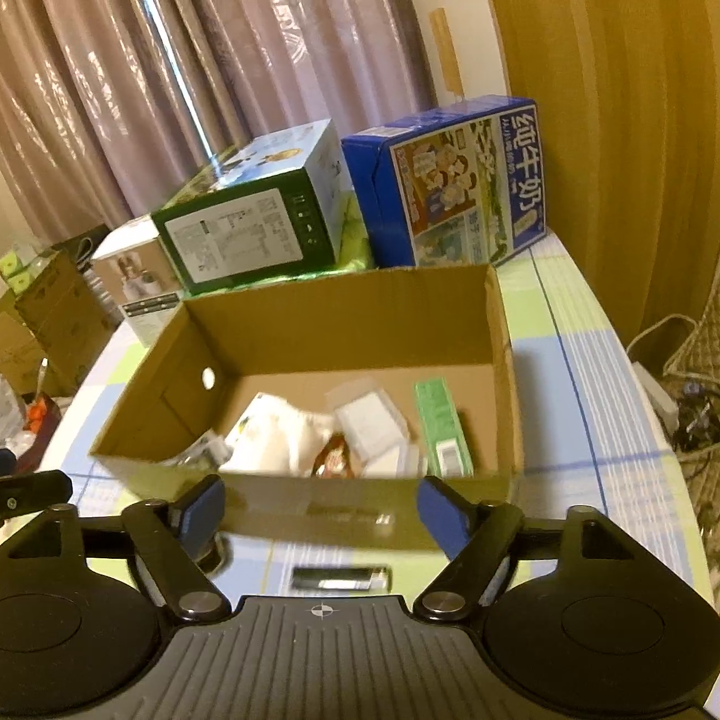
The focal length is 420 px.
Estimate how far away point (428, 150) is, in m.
0.395
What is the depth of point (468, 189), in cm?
44.8
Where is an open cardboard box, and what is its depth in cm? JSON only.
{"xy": [350, 315], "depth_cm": 41.7}
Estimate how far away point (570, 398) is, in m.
0.367
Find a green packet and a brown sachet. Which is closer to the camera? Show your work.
Green packet: pixel (442, 426), depth ≈ 32.7 cm
Brown sachet: pixel (334, 456), depth ≈ 38.6 cm
Comparison: 32.7 < 38.6
Closer to the camera: green packet
